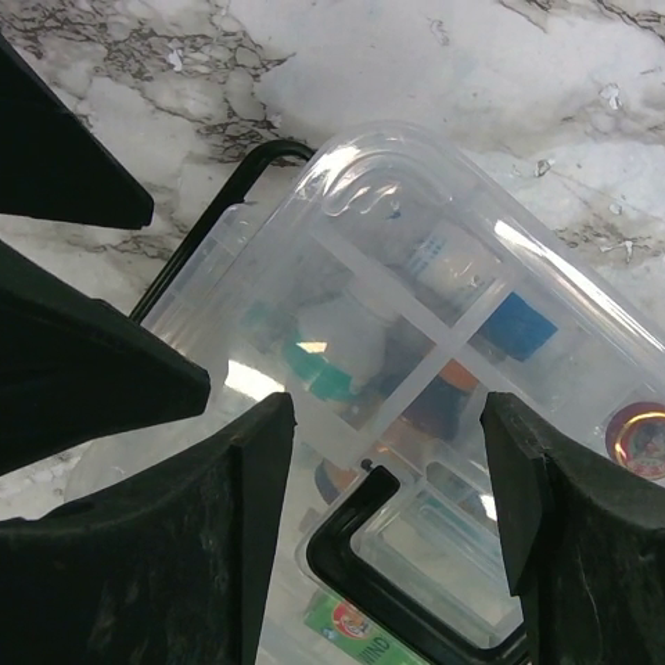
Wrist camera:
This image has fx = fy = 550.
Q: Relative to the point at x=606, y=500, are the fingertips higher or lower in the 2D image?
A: higher
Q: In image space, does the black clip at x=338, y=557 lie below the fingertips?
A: yes
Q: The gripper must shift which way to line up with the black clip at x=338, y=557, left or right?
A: left
